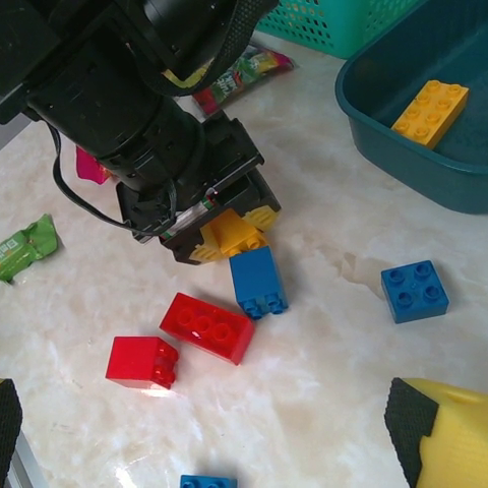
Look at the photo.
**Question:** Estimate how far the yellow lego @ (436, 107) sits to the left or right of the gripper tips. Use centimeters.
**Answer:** right 18.4

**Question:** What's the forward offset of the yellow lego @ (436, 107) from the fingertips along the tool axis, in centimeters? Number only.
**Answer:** 25.9

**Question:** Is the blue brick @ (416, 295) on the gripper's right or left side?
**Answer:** right

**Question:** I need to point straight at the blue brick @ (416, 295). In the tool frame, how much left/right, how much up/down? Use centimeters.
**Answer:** right 13.5 and down 6.3

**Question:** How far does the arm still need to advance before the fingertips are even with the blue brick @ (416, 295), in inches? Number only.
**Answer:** 5.7

